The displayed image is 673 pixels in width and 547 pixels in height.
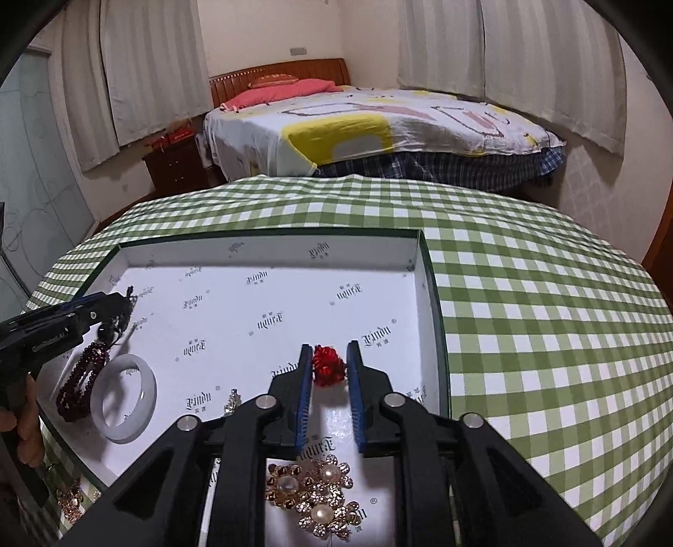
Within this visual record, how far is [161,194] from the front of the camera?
1.71m

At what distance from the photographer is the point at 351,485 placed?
0.10 m

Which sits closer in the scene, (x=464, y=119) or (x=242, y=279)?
(x=242, y=279)

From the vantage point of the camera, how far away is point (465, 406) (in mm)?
119

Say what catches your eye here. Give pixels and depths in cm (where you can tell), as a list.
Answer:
- checked tablecloth [547,316]: 14.9 cm
- red sparkly ornament [329,365]: 11.6 cm
- white bangle [124,400]
- shallow white-lined box [425,269]: 15.6 cm
- gold pearl-flower brooch [316,497]: 8.4 cm

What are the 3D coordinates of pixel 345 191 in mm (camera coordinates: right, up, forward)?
(26, 141, 357)

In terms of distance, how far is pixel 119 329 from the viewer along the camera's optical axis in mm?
177

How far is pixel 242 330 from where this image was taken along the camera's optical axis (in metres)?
0.17

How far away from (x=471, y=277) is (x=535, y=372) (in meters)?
0.09

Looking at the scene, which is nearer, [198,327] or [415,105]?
[198,327]

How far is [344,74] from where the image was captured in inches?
79.19

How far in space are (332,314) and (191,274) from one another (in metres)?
0.15

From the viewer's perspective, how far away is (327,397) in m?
0.13

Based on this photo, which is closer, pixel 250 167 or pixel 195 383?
pixel 195 383

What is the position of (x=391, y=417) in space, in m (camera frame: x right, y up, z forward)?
(0.019, -0.039, 0.069)

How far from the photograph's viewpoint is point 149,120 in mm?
1452

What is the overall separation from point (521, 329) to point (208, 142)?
7.471 feet

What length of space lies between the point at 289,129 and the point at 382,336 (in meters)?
0.40
